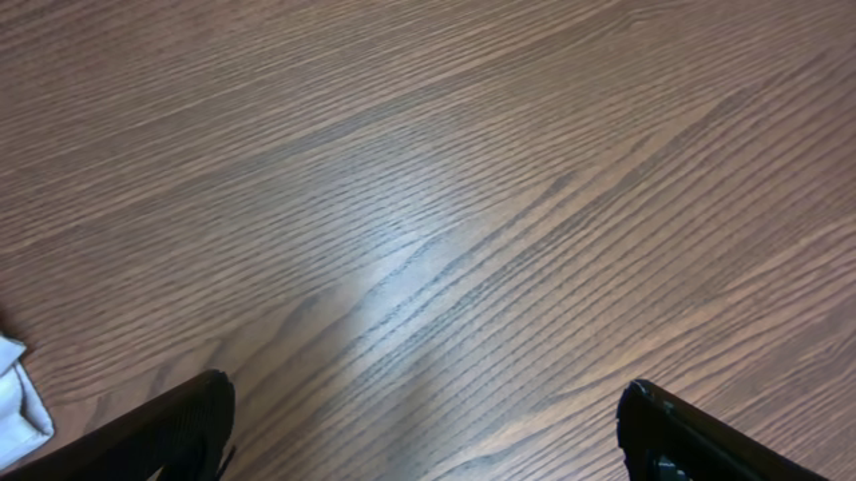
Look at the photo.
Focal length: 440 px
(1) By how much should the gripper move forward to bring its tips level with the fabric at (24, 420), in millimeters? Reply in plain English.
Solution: 78 millimetres forward.
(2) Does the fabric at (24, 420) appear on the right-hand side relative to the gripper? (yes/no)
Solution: No
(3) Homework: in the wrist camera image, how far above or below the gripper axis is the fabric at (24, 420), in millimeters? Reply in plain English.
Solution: Jog 98 millimetres down.
